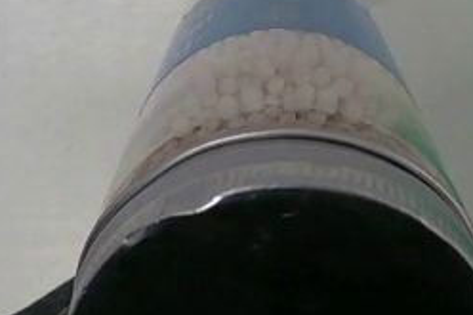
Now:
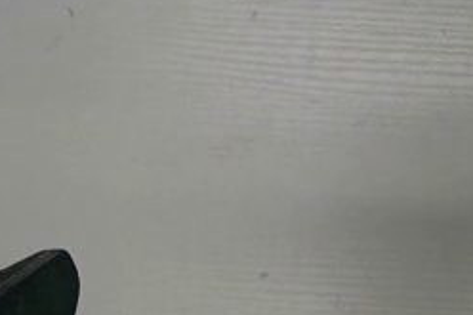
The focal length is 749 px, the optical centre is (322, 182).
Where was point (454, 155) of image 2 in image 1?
hidden
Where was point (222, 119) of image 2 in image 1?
out of view
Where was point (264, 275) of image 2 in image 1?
out of view
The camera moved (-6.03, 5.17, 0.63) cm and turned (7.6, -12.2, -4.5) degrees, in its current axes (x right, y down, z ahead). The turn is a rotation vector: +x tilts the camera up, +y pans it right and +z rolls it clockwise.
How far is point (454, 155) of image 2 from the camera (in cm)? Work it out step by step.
In image 1: hidden, so can't triangulate
Estimated depth ≈ 33.8 cm
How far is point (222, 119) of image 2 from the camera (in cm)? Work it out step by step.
In image 1: out of view, so can't triangulate
Estimated depth ≈ 35.4 cm
